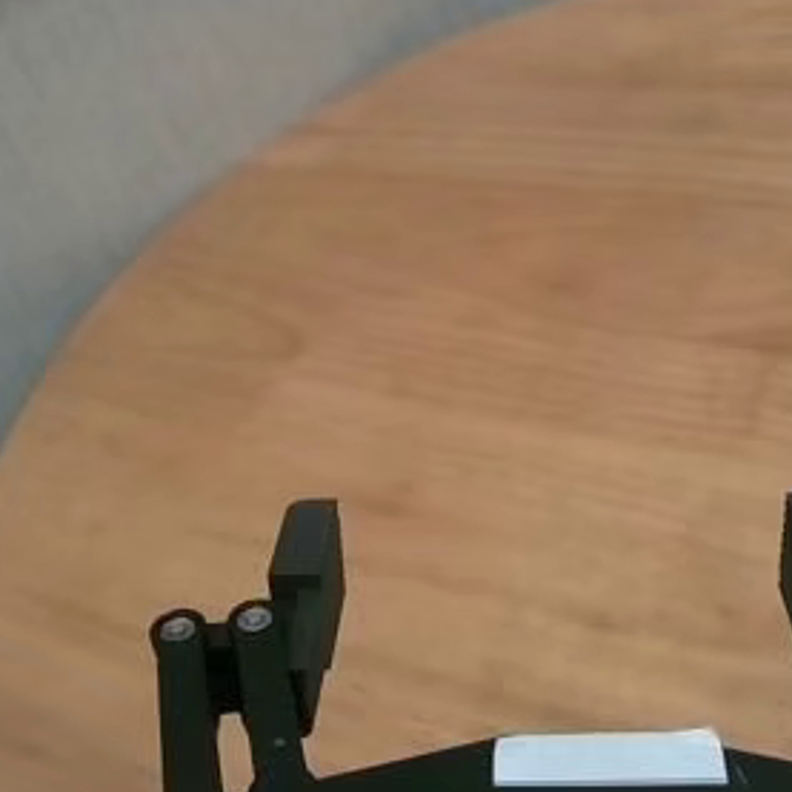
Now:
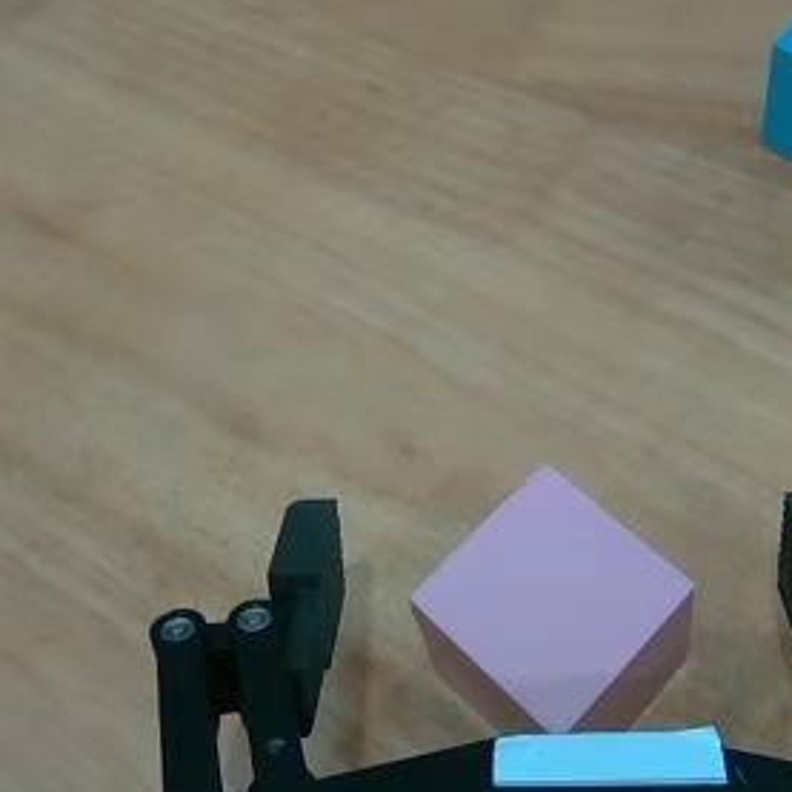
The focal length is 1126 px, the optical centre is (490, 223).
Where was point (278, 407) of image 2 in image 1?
[618, 601]
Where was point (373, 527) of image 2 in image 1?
[718, 668]
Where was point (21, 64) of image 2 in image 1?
[307, 390]
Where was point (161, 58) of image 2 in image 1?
[417, 367]
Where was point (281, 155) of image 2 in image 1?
[543, 422]
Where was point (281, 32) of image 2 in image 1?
[504, 332]
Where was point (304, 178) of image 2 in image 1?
[567, 436]
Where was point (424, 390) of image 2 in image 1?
[721, 568]
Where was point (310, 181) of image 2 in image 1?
[573, 437]
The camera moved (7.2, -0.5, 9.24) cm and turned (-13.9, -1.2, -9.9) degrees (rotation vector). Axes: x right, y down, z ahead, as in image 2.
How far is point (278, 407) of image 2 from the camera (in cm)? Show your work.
Same point in image 1: (618, 601)
Lens distortion: small
Corrected for the turn = (618, 601) rotated by (13.9, 1.2, 9.9) degrees = (594, 334)
Shift in x = 594 - 278 = 316 px
Pixels from centre = 594 - 490 = 104 px
Depth = (focal length · move right - pixels from centre · move ahead) / shift = (1126 · 7.2 - 104 · 9.24) / 316 = (8107.2 - 960.96) / 316 = 7146.24 / 316 = 22.6 cm
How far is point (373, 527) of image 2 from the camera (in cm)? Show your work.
Same point in image 1: (718, 668)
Lens distortion: small
Corrected for the turn = (718, 668) rotated by (13.9, 1.2, 9.9) degrees = (674, 408)
Shift in x = 674 - 373 = 301 px
Pixels from centre = 674 - 490 = 184 px
Depth = (focal length · move right - pixels from centre · move ahead) / shift = (1126 · 7.2 - 184 · 9.24) / 301 = (8107.2 - 1700.16) / 301 = 6407.04 / 301 = 21.3 cm
